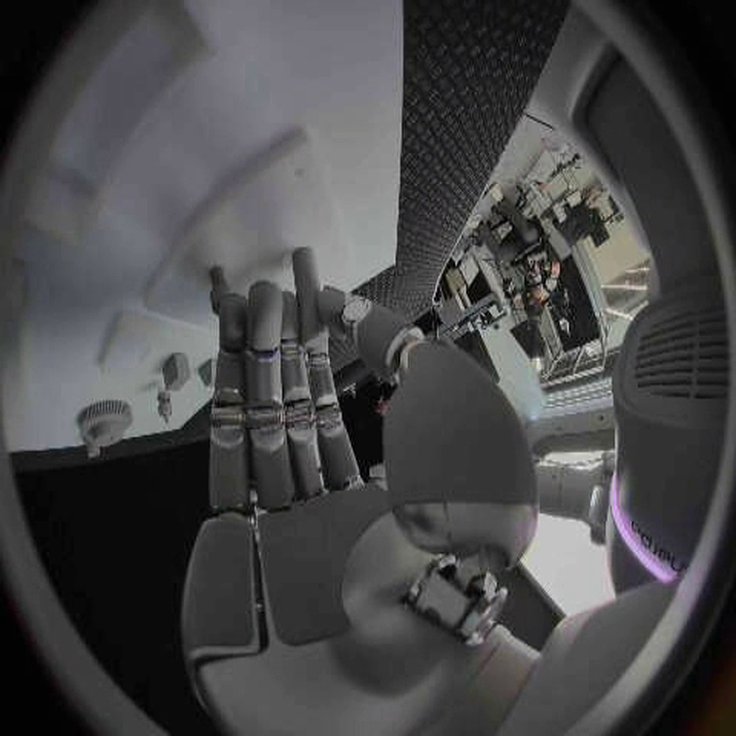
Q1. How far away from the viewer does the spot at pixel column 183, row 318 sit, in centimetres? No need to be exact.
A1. 10 centimetres from the camera.

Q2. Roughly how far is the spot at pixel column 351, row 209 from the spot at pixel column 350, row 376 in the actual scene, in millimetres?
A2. ~1187 millimetres

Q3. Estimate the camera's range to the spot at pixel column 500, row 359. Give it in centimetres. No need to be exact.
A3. Looks like 268 centimetres.

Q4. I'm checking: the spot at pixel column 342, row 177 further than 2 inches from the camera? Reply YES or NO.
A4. YES

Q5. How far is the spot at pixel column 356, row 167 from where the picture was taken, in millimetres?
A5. Estimated at 93 millimetres.

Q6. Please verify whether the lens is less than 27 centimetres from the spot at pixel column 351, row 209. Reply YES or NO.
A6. YES

